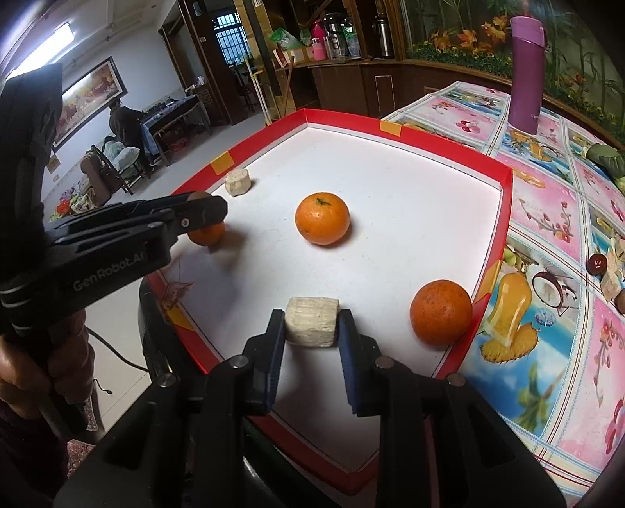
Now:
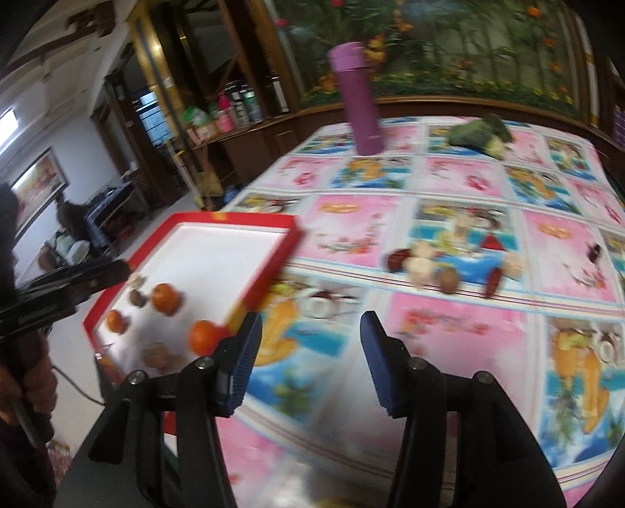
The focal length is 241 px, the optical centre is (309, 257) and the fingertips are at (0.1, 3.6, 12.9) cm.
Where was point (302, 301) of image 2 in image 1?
[534, 280]
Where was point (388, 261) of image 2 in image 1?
[587, 260]
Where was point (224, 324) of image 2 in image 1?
[481, 294]
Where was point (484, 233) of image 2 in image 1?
out of view
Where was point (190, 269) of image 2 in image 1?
[346, 185]
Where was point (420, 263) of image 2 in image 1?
[613, 276]
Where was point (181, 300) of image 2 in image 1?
[351, 227]
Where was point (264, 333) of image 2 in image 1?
[503, 314]
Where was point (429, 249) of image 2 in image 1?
[614, 264]
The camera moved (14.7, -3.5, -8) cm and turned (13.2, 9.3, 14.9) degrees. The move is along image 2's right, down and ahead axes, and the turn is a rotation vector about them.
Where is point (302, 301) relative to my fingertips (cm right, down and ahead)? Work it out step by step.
Same point in image 1: (534, 280)
Lens distortion: too large to triangulate
Estimated depth ≈ 21.7 cm
Right of the camera = (x - centre x) · depth / focal length = (302 - 309) · 21.7 / 241 = -0.6 cm
Down from the camera = (y - centre y) · depth / focal length = (301 - 257) · 21.7 / 241 = 4.0 cm
From the fingertips = (right, down, depth) - fingertips = (-0.6, 4.0, 21.7) - (0.1, 3.6, 12.9) = (-0.7, 0.4, 8.8) cm
Would closing now pinch that exact spot? no
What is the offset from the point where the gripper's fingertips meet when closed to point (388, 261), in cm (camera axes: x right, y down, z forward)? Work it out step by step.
Same point in image 1: (587, 260)
Lens distortion: too large to triangulate
Estimated depth ≈ 20.5 cm
Right of the camera ≈ 6.9 cm
Down from the camera ≈ 0.3 cm
From the fingertips = (right, down, depth) - fingertips = (6.9, 0.3, 20.5) - (0.1, 3.6, 12.9) = (6.8, -3.3, 7.6) cm
Would closing now pinch that exact spot? no
